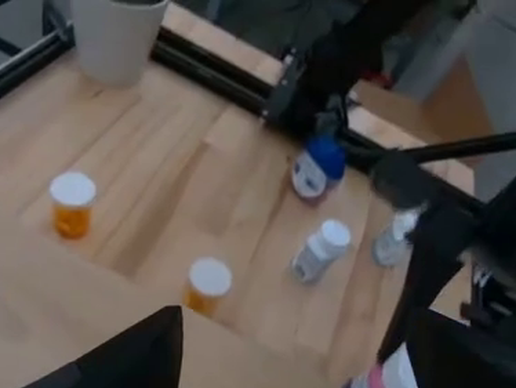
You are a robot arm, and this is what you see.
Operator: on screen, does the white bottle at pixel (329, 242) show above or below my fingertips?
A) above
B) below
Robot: A)
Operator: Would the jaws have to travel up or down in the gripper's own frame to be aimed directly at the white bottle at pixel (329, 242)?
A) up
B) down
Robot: B)
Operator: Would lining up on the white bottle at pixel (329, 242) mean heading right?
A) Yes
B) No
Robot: A)
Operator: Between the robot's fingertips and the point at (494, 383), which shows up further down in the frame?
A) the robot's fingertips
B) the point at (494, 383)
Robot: B)
